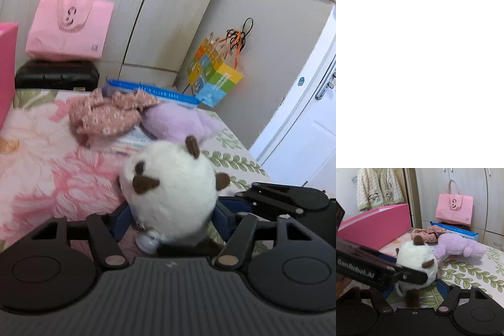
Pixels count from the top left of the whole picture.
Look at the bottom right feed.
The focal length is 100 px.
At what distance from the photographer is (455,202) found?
2.283 feet

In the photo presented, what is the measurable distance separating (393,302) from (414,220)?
1.224 meters

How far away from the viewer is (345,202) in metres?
1.012

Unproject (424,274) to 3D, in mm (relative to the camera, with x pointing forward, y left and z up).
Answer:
(121, -7, -29)

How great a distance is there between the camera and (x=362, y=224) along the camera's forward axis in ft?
0.688

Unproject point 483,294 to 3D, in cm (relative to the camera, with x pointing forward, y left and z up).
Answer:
(6.9, -5.9, -3.7)

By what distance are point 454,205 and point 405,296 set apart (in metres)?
0.799

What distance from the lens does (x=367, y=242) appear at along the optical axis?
0.781ft

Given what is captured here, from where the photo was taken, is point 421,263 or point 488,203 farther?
point 488,203

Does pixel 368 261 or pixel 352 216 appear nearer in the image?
pixel 368 261

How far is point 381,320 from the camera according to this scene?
41 mm

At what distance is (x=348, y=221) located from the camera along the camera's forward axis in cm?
31.6

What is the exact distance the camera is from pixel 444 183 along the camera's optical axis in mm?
720

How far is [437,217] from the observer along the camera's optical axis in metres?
0.800

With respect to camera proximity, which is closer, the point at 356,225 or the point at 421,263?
the point at 421,263

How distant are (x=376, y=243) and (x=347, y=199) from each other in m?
1.473

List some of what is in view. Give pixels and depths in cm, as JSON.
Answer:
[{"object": "floral cloth", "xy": [426, 234], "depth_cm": 21.5}]

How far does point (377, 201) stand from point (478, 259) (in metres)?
1.055
